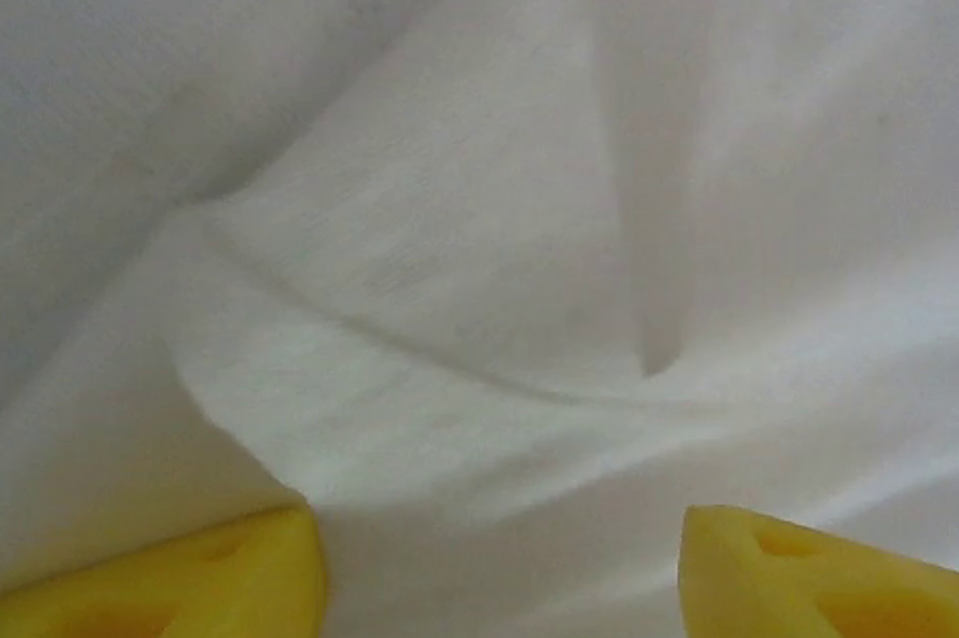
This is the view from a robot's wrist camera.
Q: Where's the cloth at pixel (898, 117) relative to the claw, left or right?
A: right
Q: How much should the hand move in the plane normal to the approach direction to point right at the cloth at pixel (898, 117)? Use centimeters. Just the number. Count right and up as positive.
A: (6.7, 3.3)
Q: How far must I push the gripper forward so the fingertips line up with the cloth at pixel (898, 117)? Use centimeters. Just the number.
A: 5.9
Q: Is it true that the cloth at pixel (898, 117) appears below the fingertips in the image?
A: no
